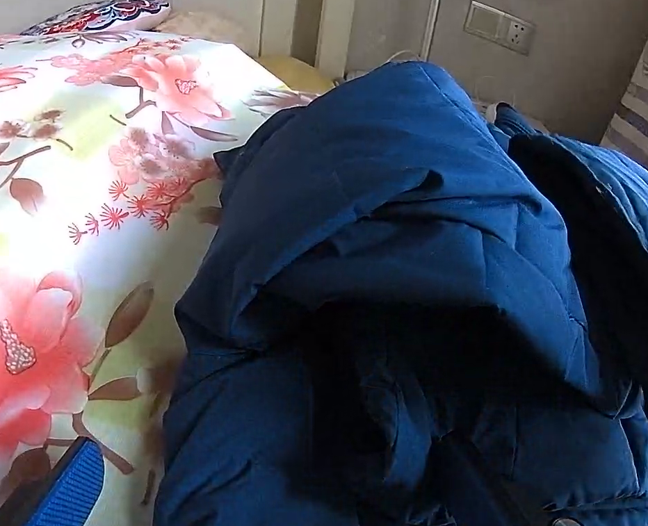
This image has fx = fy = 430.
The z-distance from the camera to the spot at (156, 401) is 0.13m.
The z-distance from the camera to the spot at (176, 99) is 0.27m.
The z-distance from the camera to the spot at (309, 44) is 0.89m.
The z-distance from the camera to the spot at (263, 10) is 0.84m.
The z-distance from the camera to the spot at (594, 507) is 0.10m.
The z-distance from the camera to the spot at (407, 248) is 0.10m.
